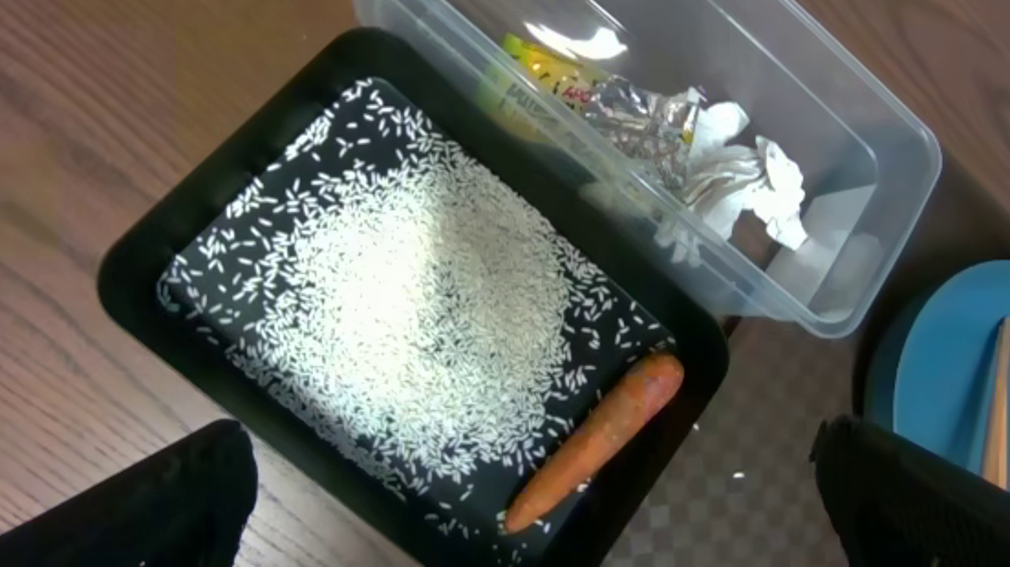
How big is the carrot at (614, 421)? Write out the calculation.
Actual size ≈ 12.9 cm
Edges: (502, 531), (676, 361)
Size in the image = sqrt((676 - 502)^2 + (531 - 361)^2) = 243 px
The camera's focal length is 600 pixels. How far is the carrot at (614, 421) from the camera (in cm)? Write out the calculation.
Distance = focal length * actual size / size in the image = 600 * 12.9 / 243 = 31.9 cm
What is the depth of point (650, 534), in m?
0.335
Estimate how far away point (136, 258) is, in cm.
27.7
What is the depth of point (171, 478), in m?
0.075
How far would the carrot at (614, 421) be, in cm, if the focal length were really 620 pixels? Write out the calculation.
Distance = focal length * actual size / size in the image = 620 * 12.9 / 243 = 32.9 cm
